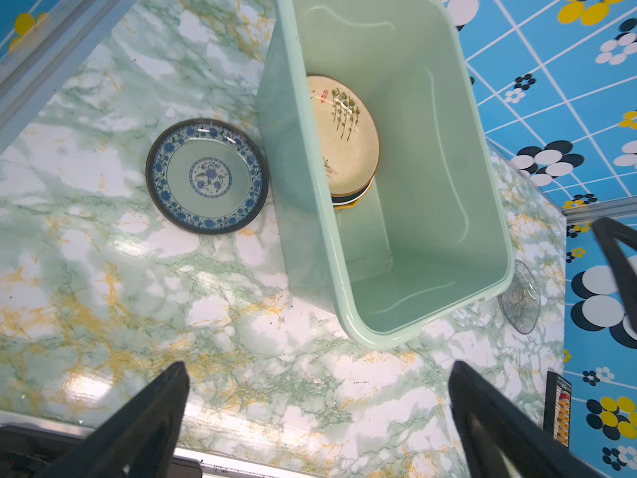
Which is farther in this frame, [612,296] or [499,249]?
[612,296]

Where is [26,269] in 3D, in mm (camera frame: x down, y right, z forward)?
(29, -304, 273)

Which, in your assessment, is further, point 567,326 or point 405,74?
point 567,326

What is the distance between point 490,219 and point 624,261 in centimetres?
14.5

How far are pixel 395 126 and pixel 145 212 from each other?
1.259 ft

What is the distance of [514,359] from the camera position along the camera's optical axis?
0.626 metres

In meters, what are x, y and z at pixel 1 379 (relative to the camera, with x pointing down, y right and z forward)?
(0.126, -0.307, 0.260)

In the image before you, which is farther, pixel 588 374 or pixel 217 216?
pixel 588 374

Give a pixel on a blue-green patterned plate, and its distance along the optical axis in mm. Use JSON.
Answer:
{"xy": [208, 175], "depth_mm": 362}

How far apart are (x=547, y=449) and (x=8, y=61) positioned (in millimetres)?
558

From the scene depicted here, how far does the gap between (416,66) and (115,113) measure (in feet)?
1.351

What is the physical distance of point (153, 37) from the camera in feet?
1.146

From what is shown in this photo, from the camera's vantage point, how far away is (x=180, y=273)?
0.337 metres

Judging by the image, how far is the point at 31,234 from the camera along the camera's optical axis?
27.7 cm

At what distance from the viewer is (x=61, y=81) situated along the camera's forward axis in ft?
0.989

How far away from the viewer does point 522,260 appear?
27.55 inches

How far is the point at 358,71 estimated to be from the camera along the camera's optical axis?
419 millimetres

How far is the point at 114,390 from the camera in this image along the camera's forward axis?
0.975 ft
